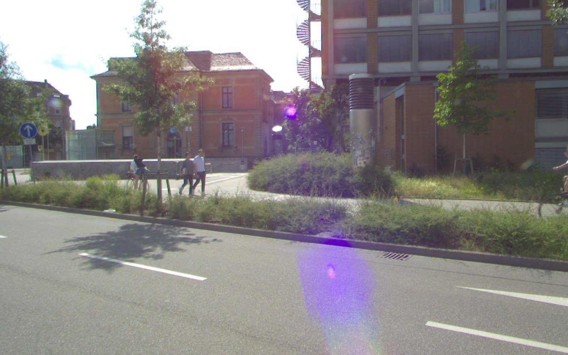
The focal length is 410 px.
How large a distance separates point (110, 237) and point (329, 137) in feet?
79.4

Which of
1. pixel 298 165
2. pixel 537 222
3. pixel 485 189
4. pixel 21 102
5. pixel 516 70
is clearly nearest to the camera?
pixel 537 222

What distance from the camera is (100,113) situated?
49.6m

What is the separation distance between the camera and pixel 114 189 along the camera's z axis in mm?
14127

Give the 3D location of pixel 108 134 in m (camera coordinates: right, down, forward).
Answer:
(-17.44, -4.15, 41.41)

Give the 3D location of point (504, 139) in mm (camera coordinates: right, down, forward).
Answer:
(11168, -1865, 19926)

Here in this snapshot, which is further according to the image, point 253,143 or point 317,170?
point 253,143

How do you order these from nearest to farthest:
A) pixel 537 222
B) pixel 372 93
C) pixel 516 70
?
pixel 537 222, pixel 372 93, pixel 516 70

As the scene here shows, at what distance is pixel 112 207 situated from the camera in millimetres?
12781

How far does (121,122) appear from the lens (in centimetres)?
4932

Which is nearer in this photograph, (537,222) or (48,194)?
(537,222)

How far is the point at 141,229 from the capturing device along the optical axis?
9.71m

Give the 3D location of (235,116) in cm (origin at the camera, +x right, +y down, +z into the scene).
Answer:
(-549, -680, 4688)

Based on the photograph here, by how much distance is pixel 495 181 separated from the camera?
14.4 metres

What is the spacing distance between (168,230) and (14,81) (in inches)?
576

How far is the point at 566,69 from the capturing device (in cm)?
2997

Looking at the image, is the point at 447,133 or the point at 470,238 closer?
the point at 470,238

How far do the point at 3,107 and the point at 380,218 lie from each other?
59.8 ft

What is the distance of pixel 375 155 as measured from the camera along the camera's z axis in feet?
48.7

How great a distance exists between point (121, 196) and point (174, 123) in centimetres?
280

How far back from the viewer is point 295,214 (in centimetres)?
879

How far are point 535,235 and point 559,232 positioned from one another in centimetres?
43

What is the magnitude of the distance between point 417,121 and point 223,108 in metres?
30.3
